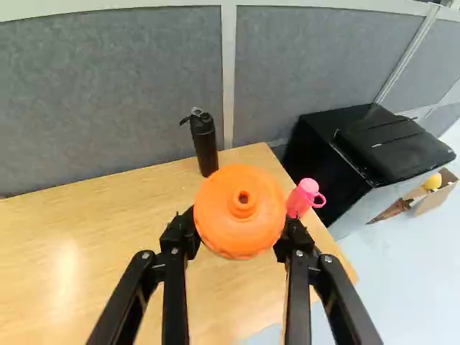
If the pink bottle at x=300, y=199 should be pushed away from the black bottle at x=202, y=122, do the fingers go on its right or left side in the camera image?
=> left
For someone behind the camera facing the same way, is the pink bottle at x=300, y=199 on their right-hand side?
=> yes
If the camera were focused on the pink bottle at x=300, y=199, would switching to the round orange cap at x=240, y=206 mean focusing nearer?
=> yes
